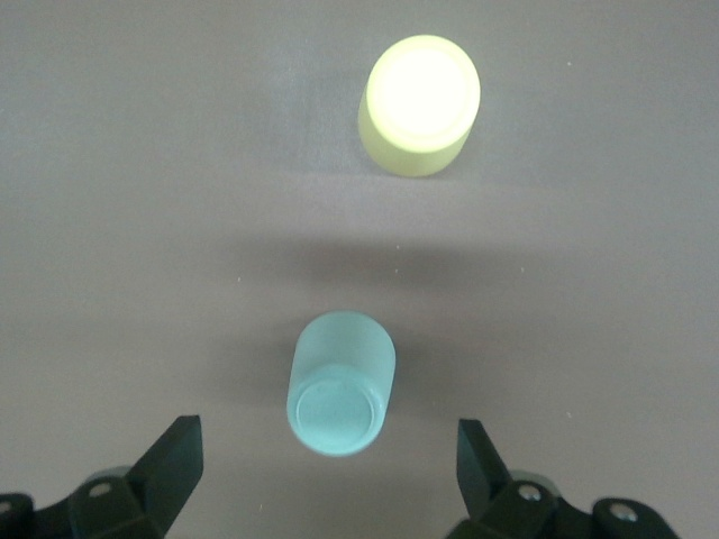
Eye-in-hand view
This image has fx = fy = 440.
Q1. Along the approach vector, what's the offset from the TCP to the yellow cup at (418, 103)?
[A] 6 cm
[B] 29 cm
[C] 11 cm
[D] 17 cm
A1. A

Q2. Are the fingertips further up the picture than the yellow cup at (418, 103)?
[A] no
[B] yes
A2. A

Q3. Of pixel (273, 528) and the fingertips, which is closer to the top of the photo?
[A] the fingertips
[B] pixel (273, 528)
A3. A

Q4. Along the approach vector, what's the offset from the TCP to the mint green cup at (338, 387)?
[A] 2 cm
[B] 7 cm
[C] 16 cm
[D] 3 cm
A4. B

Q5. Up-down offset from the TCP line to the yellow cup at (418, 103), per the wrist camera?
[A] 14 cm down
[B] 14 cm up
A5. B

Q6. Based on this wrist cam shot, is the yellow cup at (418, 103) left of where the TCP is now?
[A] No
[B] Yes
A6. A

